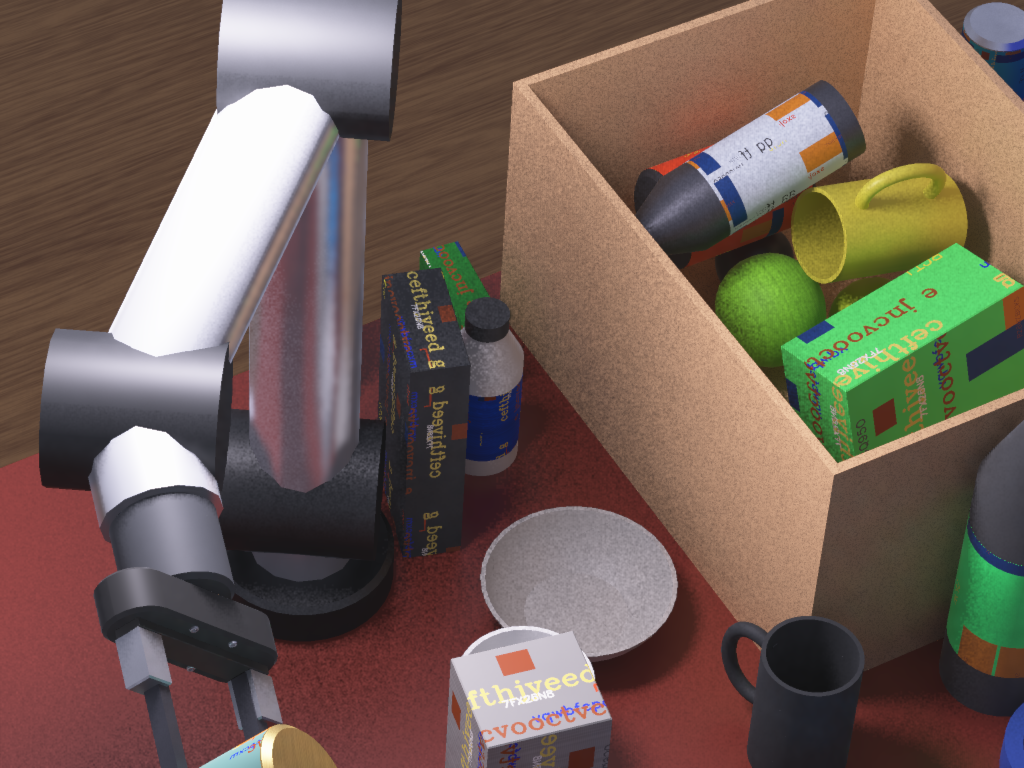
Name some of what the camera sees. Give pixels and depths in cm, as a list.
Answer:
- mug [877, 223]: 259.2 cm

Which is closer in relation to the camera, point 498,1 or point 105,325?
point 105,325

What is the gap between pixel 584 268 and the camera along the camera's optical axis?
255.9 cm

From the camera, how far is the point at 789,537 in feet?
7.919

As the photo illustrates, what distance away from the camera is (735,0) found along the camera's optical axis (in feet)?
13.175

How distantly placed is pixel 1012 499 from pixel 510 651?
0.337m

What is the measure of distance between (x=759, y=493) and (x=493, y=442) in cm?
23.2

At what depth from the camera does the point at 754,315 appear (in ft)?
8.570

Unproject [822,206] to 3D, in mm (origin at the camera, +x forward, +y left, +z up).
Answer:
(2639, -216, 123)

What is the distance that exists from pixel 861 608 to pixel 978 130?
37.6 cm

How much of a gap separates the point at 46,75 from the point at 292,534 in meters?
1.539

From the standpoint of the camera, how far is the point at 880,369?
251.4 cm

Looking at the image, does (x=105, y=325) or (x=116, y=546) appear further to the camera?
(x=105, y=325)

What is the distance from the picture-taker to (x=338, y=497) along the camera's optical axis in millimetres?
2430

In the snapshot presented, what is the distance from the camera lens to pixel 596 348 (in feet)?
8.485

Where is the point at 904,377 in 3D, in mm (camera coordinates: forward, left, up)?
(2530, -262, 4)

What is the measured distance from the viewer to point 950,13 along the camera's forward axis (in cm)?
401.7

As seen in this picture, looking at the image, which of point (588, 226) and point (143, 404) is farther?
point (588, 226)
